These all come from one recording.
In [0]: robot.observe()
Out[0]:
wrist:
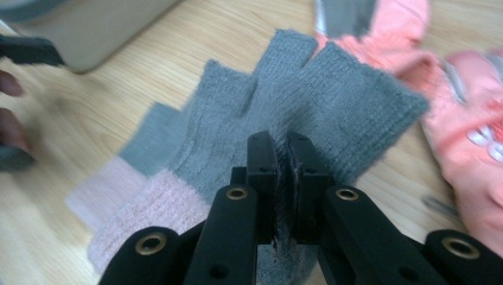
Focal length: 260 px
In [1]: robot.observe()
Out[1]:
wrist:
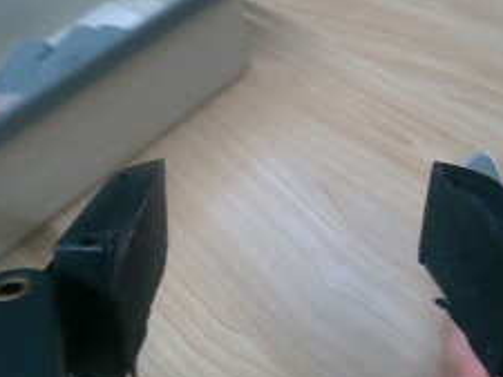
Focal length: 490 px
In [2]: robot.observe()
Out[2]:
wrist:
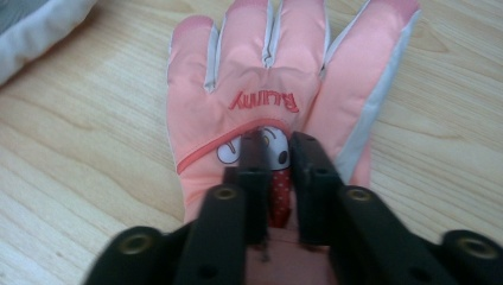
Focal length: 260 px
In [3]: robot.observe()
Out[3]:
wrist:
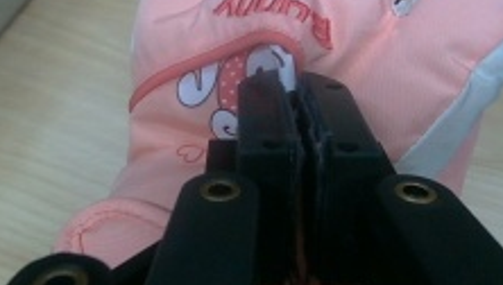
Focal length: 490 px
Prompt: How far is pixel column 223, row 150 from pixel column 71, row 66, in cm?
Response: 24.0 centimeters

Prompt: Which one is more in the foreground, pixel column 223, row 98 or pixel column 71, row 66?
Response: pixel column 223, row 98

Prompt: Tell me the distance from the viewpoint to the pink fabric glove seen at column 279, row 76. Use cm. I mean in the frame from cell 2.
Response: 9.7 centimeters

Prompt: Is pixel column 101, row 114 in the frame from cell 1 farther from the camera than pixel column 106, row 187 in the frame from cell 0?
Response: yes

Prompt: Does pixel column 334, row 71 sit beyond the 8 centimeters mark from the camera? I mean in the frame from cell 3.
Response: yes

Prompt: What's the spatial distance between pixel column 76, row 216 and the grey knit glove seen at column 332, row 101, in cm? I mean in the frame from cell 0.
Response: 22.0 centimeters

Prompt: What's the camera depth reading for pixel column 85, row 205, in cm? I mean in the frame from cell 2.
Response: 11.8 centimeters

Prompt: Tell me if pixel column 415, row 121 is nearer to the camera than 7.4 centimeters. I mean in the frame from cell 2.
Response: no

